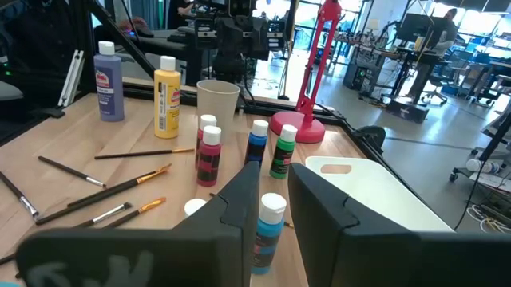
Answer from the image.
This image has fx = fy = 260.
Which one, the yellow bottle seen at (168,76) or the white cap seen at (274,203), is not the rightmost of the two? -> The yellow bottle.
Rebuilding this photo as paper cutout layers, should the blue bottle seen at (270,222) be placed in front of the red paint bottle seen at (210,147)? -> Yes.
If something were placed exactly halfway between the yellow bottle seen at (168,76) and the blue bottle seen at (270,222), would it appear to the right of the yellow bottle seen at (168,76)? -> Yes.
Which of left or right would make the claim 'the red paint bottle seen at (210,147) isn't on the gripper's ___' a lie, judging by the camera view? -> Left.
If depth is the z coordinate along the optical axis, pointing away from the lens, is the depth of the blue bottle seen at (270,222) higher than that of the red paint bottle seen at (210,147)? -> No.
